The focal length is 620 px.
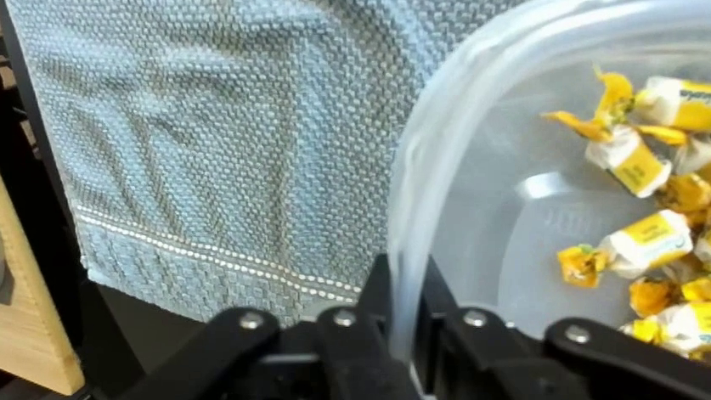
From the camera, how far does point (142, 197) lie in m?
0.370

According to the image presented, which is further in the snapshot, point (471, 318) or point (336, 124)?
point (336, 124)

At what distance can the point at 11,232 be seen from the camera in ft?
1.747

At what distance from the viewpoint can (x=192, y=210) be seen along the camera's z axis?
355 millimetres

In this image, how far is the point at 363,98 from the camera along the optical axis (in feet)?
0.909

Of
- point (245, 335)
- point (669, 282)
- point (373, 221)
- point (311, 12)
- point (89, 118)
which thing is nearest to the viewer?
point (245, 335)

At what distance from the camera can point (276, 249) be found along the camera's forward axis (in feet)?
1.112

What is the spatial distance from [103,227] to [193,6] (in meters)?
0.184

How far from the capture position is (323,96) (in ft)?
0.931

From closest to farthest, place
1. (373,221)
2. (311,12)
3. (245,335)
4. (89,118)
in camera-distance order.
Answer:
(245,335) → (311,12) → (373,221) → (89,118)

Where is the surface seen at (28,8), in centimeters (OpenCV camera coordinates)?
(-18.7, -11.0, 34.6)

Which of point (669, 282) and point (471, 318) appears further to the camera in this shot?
point (669, 282)

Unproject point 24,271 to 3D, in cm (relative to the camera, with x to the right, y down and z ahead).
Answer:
(-30.6, 6.5, 54.5)

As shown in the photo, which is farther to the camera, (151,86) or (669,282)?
(151,86)

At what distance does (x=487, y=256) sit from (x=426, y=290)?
0.095m

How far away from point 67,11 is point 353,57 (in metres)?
0.174

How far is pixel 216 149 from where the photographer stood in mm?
327

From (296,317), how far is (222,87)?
0.136m

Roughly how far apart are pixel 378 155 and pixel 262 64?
68 millimetres

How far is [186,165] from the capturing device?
34.3 cm

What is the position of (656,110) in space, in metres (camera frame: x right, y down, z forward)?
(0.089, -0.026, 0.199)

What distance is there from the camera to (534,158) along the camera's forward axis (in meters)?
0.224

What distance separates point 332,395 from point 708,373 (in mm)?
65
